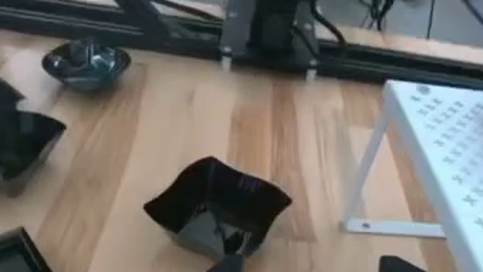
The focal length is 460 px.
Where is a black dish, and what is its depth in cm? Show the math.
Position in the image: (219, 207)
Endpoints: (177, 178), (263, 241)
Size in pixels = sqrt((263 - 177)^2 + (241 - 178)^2) = 107 px
True size ≈ 8.4 cm
Depth = focal length * true size / size in pixels = 460 * 8.4 / 107 = 36.1 cm
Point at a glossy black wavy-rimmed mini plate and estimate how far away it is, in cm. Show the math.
Position in the image: (87, 63)
Endpoints: (51, 51), (118, 77)
Size in pixels = sqrt((118 - 51)^2 + (77 - 51)^2) = 72 px
True size ≈ 8.0 cm
Depth = focal length * true size / size in pixels = 460 * 8.0 / 72 = 51.1 cm
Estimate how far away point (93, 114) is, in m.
0.466
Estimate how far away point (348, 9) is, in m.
3.046
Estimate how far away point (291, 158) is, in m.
0.464
